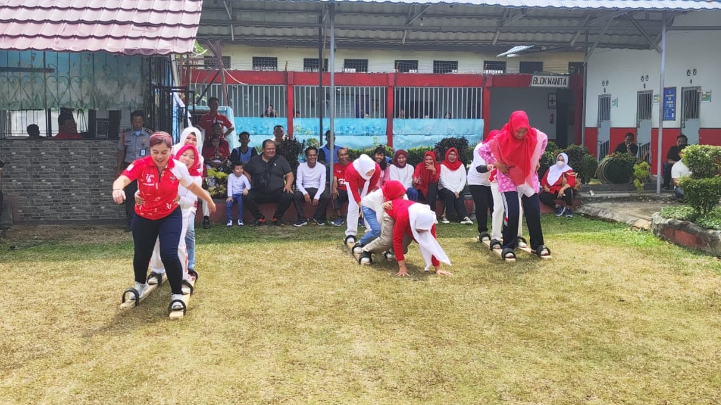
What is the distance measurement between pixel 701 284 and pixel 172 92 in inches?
326

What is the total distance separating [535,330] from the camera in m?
4.98

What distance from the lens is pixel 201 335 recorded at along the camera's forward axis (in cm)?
489

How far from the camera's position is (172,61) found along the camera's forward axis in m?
12.9

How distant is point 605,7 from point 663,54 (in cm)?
177

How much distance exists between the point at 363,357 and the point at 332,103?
6323 mm

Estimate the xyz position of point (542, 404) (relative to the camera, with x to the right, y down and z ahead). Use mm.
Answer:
(978, 1079, 3689)

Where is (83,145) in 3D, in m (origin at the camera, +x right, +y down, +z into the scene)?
(-4.01, -0.82, 10.01)

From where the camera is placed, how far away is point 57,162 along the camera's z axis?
32.5 feet

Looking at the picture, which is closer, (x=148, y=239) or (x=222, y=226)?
(x=148, y=239)

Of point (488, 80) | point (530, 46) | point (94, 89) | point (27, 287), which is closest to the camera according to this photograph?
point (27, 287)

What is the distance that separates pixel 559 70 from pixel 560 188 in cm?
1650

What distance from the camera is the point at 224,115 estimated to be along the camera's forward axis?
1179cm

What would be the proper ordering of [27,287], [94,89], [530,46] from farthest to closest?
1. [530,46]
2. [94,89]
3. [27,287]

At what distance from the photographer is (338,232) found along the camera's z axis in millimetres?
9437

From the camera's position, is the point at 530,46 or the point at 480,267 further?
the point at 530,46

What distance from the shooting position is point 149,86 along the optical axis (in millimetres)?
9955

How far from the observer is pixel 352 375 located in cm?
410

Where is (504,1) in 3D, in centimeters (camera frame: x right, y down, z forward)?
(221, -310, 1047)

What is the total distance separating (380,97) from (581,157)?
8.57m

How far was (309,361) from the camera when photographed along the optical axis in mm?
4342

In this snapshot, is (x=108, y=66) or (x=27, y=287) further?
(x=108, y=66)

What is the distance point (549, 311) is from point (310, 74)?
51.2ft
